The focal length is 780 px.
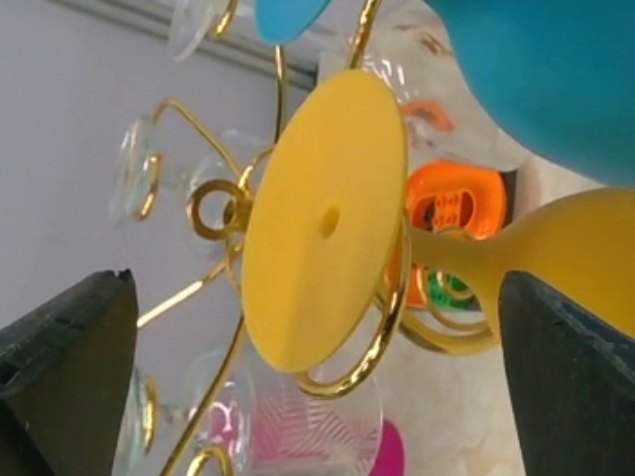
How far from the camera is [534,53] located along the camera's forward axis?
0.26 m

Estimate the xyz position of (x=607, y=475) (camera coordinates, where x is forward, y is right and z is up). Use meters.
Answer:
(0.094, 0.034, -0.028)

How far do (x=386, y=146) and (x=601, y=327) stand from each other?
72mm

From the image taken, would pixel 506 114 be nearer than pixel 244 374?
Yes

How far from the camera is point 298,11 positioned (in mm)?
231

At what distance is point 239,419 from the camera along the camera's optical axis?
0.34 meters

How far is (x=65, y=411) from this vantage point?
0.365 ft

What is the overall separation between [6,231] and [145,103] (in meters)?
0.21

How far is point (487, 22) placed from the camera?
0.26 m

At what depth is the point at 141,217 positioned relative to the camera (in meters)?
0.36

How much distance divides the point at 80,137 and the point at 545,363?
2.663 feet

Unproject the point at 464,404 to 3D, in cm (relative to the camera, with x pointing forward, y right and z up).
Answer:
(63.5, 11.8, -13.3)

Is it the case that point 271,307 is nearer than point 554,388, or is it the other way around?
point 554,388

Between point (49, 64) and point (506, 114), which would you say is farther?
point (49, 64)

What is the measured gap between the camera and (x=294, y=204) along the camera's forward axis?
0.680 ft

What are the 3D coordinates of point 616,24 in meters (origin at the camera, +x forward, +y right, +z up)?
(0.258, 0.102, 0.073)

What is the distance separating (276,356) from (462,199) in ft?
1.55

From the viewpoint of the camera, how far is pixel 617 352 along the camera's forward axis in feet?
0.33

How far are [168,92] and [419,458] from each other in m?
0.51

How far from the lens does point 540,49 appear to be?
25.7cm

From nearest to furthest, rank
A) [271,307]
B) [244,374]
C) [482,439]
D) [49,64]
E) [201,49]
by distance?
1. [271,307]
2. [244,374]
3. [482,439]
4. [49,64]
5. [201,49]

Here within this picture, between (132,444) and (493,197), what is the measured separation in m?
0.38

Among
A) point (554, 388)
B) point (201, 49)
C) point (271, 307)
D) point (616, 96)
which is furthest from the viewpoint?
point (201, 49)
